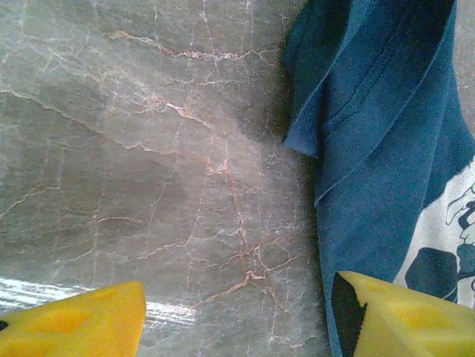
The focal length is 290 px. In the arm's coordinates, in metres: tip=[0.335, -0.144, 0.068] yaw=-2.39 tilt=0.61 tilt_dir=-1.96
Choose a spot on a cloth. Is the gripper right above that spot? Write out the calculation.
Cloth: pixel (376, 115)
Going straight down, the gripper lands at: (176, 232)
Offset right in the image ≈ 0.082 m
Offset up in the image ≈ 0.054 m
Image right, in the arm's axes = (cos(yaw), sin(yaw)) = (cos(-2.39), sin(-2.39)) = (-0.731, -0.683)
Image up, in the arm's axes = (-sin(yaw), cos(yaw)) = (0.683, -0.731)
Move = offset right × image right + offset up × image up = 0.082 × (-0.731, -0.683) + 0.054 × (0.683, -0.731) = (-0.023, -0.095) m
Target = tip + move = (0.335, -0.144) + (-0.023, -0.095) = (0.312, -0.239) m
Length of the move = √((-0.023)² + (-0.095)²) = 0.098 m
Lined up (within 0.02 m)? 0.098 ≥ 0.02, so no
